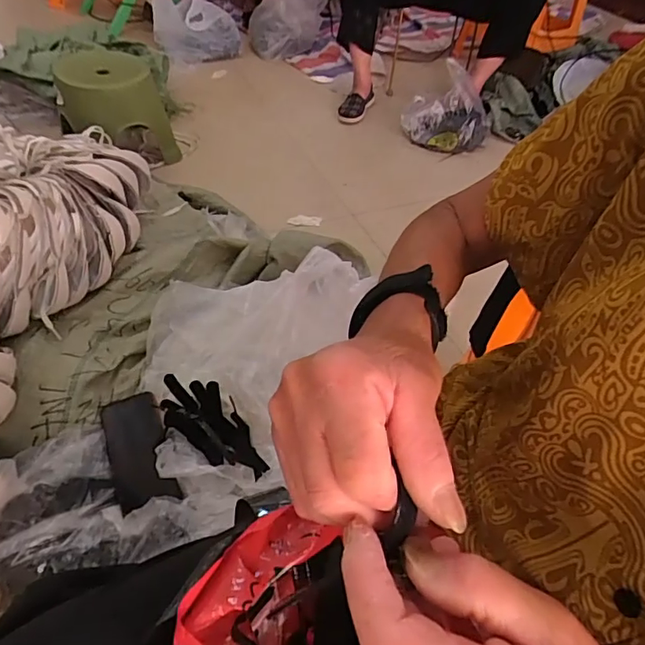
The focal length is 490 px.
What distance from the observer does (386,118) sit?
66.94 inches

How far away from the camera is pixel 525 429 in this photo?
285 mm

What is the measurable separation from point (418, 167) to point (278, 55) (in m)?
0.90

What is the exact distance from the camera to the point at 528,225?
319 millimetres

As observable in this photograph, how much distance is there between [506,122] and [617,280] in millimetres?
1583

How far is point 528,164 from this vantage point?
0.31 m

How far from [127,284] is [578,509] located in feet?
2.35

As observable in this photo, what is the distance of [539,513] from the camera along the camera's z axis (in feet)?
0.95

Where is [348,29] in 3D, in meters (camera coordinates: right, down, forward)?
(0.081, -0.928, 1.564)

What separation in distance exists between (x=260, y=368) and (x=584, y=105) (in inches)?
20.05

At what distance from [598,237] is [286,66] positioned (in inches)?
75.68

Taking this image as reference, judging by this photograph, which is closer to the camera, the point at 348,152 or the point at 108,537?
the point at 108,537

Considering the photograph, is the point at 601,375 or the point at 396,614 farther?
the point at 601,375

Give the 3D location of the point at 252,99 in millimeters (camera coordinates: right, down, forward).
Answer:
(-251, -794, 1758)

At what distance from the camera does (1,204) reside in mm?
697

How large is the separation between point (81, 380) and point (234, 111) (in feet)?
4.18

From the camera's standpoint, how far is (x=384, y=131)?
5.445 ft

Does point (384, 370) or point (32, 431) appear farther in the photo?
point (32, 431)

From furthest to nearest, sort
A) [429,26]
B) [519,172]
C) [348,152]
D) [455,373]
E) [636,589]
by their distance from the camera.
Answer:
1. [429,26]
2. [348,152]
3. [455,373]
4. [519,172]
5. [636,589]

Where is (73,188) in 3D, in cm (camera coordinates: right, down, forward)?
(-39.6, -21.3, 78.6)

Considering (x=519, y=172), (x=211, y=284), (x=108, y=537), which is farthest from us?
(x=211, y=284)

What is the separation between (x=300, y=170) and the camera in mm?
1404

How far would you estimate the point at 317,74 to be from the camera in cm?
191.9
